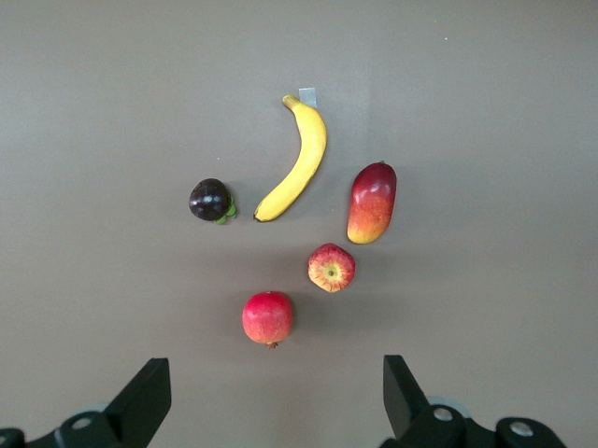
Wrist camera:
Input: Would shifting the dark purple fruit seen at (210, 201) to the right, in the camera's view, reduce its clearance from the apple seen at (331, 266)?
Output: Yes
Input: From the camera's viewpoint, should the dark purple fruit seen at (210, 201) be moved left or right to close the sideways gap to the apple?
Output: Right
